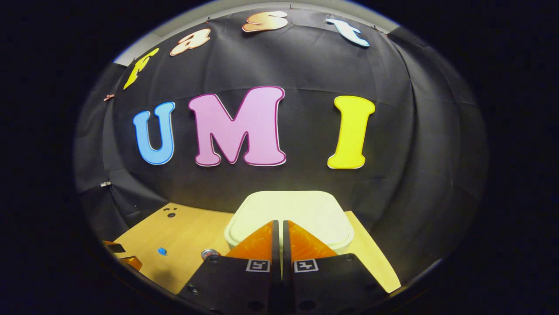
[request] Estimate depth: the point at column 251, row 87.
[reply] The camera is 393 mm from the point at column 251, row 87.
[request] Find the depth of the point at column 371, row 232.
[reply] 603 mm, roughly.
[request] I want the one farther from the camera, the point at column 273, row 78 or the point at column 366, row 227.
[reply] The point at column 366, row 227 is the more distant one.
[request] Is the point at column 213, row 215 more remote from the camera than the point at column 236, row 116?
[reply] yes
[request] For the log: distance between the point at column 213, row 215 and the point at column 366, row 227?
[reply] Estimated: 843 mm.
[request] the point at column 333, row 171 further than 200 mm from cam
[reply] yes
[request] Measure how far the point at column 236, row 116 and the point at column 273, row 78 are from each other.
[reply] Around 186 mm.
